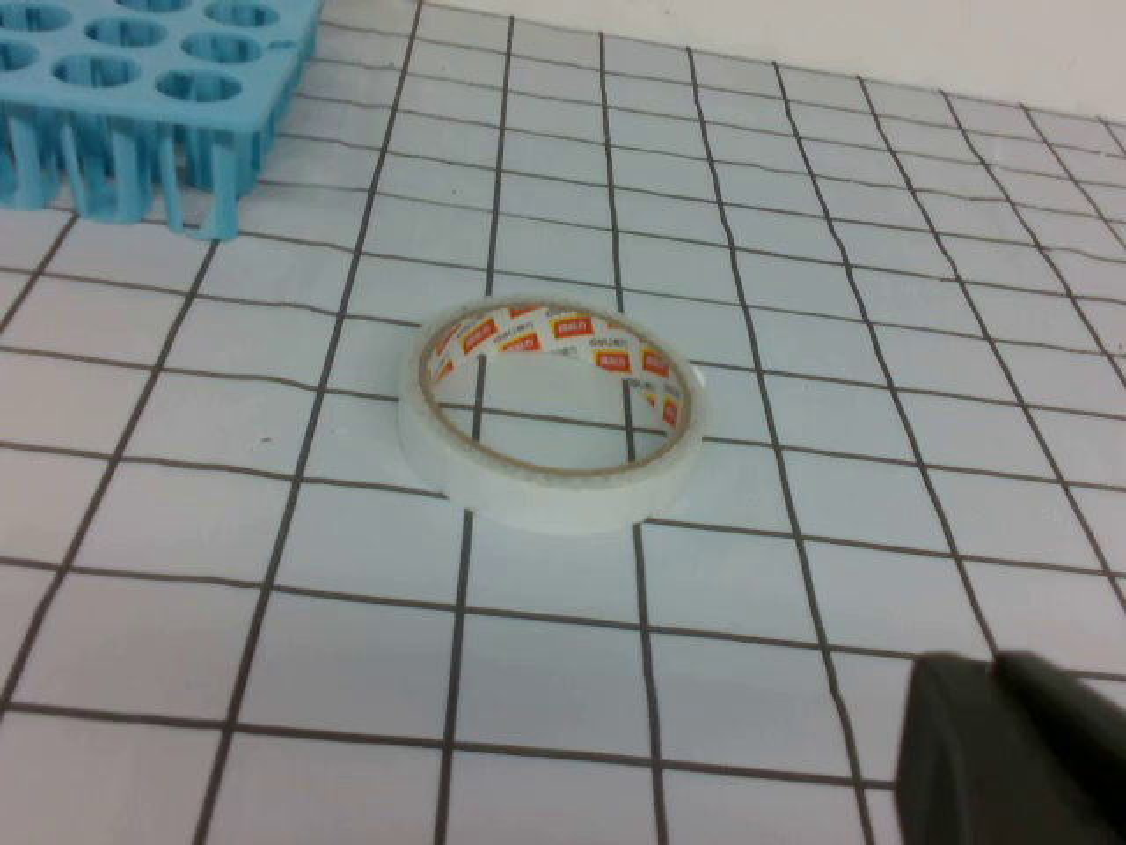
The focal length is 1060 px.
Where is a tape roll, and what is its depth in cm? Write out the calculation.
Location: (521, 493)
Opposite edges: (401, 394), (700, 437)
Size in the image = √((700 − 401)² + (437 − 394)²) = 302 px
True size ≈ 8.7 cm
Depth = focal length × true size / size in the image = 1060 × 8.7 / 302 = 30.5 cm
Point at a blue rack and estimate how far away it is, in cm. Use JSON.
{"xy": [131, 97], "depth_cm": 33.2}
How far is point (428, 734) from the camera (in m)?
0.24
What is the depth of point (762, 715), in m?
0.26
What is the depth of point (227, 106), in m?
0.34
